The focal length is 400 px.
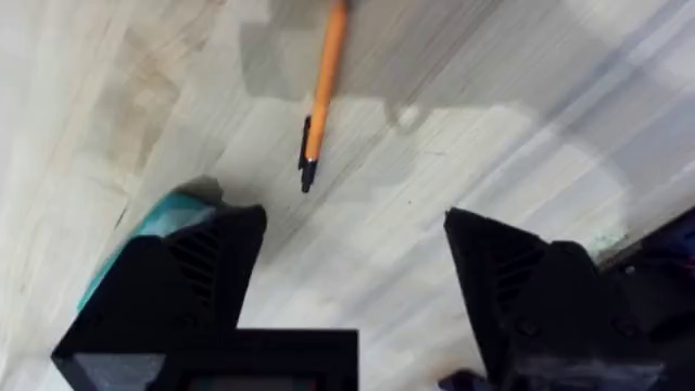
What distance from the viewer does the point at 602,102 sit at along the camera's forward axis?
0.906ft

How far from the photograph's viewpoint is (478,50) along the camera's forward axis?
0.258m

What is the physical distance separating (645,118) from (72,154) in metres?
0.434

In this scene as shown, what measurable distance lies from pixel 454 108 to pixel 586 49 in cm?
8.9

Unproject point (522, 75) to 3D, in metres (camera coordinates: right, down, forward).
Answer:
(0.115, -0.077, 0.267)

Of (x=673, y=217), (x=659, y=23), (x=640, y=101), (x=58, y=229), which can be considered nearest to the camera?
(x=659, y=23)

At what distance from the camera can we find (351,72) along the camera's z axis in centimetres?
26.9

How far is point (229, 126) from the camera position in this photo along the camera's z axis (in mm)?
296

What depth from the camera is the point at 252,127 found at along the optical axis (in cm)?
29.6

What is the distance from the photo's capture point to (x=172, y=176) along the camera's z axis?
1.067 ft

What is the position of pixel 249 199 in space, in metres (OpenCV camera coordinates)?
(-0.087, 0.008, 0.337)

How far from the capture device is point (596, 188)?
0.320 meters

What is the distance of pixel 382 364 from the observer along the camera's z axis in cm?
48.8

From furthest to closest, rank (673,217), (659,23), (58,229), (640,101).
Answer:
(58,229) → (673,217) → (640,101) → (659,23)

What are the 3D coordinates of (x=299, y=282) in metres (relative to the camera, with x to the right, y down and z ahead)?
(-0.054, 0.094, 0.401)

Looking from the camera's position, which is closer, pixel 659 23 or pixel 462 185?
pixel 659 23

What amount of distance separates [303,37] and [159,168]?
0.533 feet

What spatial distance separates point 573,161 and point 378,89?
162 millimetres

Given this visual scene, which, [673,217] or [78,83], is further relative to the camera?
[673,217]

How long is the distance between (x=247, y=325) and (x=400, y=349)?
17.9cm

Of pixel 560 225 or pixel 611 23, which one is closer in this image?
pixel 611 23

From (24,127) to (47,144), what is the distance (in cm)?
1.8

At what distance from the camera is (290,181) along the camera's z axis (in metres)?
0.326
